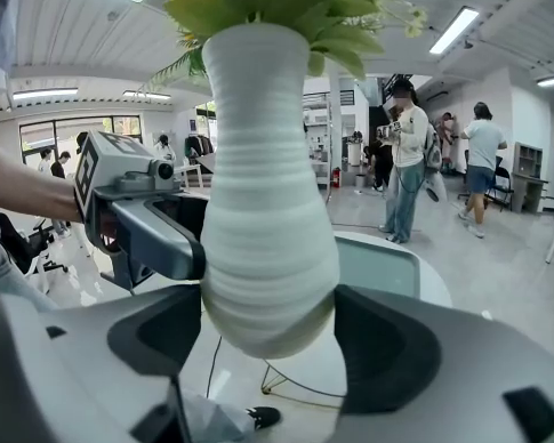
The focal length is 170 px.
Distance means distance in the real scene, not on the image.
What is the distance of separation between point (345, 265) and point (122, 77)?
443.5cm

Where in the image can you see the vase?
(267, 218)

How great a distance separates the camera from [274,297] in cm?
7.5

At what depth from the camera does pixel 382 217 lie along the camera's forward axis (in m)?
2.254

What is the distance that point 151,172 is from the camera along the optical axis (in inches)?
5.87

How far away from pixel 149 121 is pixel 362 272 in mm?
6400

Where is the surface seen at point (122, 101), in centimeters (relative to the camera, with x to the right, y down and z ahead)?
(-442.5, -337.4, 312.1)

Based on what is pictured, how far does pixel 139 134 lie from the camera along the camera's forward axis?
4.072 m

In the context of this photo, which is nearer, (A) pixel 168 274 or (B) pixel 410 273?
(A) pixel 168 274

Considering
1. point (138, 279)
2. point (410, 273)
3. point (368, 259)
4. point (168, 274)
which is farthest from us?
point (368, 259)

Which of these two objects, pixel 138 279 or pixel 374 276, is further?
pixel 374 276

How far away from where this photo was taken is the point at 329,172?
3621mm

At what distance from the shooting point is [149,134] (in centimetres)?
398.6

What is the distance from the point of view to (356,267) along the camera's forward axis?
1.405 ft

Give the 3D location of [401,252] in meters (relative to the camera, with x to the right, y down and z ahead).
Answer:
(0.356, 0.096, 0.443)

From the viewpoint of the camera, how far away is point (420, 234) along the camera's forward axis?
174.1cm

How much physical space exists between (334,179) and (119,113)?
6.272m

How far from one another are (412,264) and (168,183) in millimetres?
563
